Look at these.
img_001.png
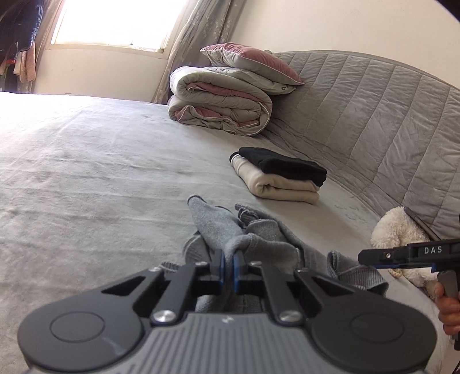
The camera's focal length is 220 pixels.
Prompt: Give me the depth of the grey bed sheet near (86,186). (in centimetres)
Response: The grey bed sheet near (86,186) has a depth from the camera of 27.8 centimetres.

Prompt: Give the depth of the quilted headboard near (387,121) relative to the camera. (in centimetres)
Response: Seen from the camera, the quilted headboard near (387,121) lies at a depth of 58.9 centimetres.

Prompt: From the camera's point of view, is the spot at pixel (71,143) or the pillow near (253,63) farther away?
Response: In this photo, of the pillow near (253,63) and the spot at pixel (71,143), the more distant one is the pillow near (253,63).

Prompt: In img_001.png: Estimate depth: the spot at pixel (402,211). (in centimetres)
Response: The spot at pixel (402,211) lies at roughly 41.7 centimetres from the camera.

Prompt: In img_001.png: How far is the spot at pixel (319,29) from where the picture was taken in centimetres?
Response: Looking through the camera, the spot at pixel (319,29) is about 91.6 centimetres away.

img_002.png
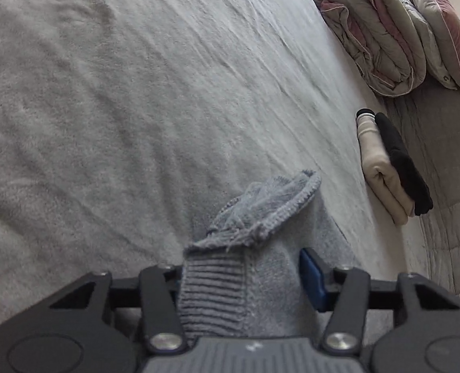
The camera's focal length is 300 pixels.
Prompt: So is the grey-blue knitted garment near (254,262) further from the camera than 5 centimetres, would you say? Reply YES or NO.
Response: YES

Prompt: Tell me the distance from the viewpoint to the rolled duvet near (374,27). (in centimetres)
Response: Along the camera's viewing axis, the rolled duvet near (374,27) is 80.0 centimetres out.

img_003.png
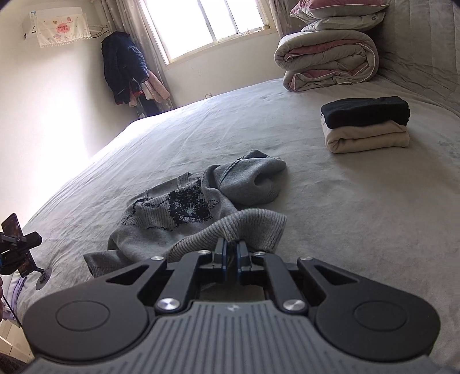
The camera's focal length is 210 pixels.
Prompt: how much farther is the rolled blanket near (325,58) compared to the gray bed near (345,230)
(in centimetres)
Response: Along the optical axis, the rolled blanket near (325,58) lies beyond the gray bed near (345,230) by 49.5 centimetres.

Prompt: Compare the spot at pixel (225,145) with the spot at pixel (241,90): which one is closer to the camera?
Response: The nearer to the camera, of the spot at pixel (225,145) and the spot at pixel (241,90), is the spot at pixel (225,145).

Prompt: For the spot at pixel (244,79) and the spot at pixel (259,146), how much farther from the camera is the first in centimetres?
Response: The distance from the camera to the spot at pixel (244,79) exceeds that to the spot at pixel (259,146) by 170.6 centimetres.

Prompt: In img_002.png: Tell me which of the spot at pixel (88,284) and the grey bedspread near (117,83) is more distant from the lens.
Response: Of the spot at pixel (88,284) and the grey bedspread near (117,83), the camera is farther from the grey bedspread near (117,83).

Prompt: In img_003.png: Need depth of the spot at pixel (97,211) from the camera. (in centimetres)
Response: The spot at pixel (97,211) sits 55.2 centimetres from the camera.

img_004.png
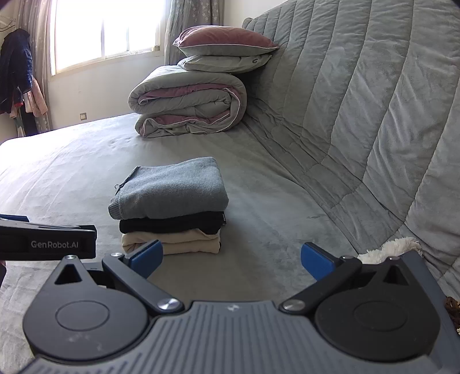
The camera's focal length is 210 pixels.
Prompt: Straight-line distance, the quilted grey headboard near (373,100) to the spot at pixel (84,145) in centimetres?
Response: The straight-line distance between the quilted grey headboard near (373,100) and the spot at pixel (84,145) is 102.9 centimetres.

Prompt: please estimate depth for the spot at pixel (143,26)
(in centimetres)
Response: In camera coordinates, the spot at pixel (143,26) has a depth of 172.0 centimetres.

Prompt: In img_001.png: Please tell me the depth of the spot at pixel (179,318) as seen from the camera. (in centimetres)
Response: As far as I can tell, the spot at pixel (179,318) is 6.1 centimetres from the camera.

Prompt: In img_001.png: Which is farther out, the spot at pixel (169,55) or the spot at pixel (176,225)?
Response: Given the spot at pixel (169,55) and the spot at pixel (176,225), the farther one from the lens is the spot at pixel (169,55).

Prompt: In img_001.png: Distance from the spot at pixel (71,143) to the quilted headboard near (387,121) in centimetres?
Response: Taking depth into account, the quilted headboard near (387,121) and the spot at pixel (71,143) are 99.8 centimetres apart.

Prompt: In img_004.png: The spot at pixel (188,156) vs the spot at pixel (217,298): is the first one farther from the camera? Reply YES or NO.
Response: YES

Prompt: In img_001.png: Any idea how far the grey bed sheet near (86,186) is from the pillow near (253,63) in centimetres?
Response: As the crow flies, the grey bed sheet near (86,186) to the pillow near (253,63) is 89.9 centimetres.

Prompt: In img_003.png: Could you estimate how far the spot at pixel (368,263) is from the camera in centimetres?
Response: The camera is separated from the spot at pixel (368,263) by 19.5 centimetres.

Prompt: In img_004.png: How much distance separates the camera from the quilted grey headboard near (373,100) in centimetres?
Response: The distance from the camera to the quilted grey headboard near (373,100) is 42.7 centimetres.

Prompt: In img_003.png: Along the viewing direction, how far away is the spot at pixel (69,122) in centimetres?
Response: The camera is separated from the spot at pixel (69,122) by 161.2 centimetres.

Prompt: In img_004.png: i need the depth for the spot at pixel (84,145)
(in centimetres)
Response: Looking through the camera, the spot at pixel (84,145) is about 72.7 centimetres away.

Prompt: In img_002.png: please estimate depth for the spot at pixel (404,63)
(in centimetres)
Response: Measured from the camera, the spot at pixel (404,63) is 86.4 centimetres away.

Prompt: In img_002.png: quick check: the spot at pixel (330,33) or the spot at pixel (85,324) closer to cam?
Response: Of the spot at pixel (330,33) and the spot at pixel (85,324), the camera is closer to the spot at pixel (85,324).

